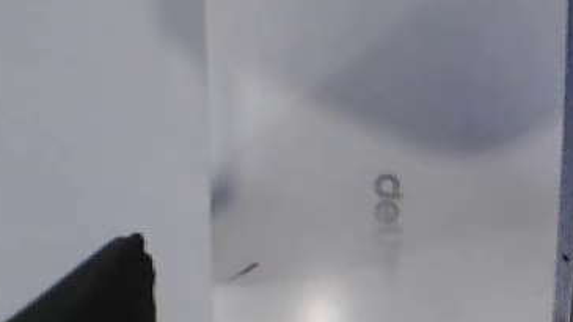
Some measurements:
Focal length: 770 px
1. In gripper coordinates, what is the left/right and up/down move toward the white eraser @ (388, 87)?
Right by 0.003 meters; up by 0.023 meters
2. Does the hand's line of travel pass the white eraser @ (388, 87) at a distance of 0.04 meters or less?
Yes
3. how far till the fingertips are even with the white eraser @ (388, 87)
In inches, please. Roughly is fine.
~1 inch
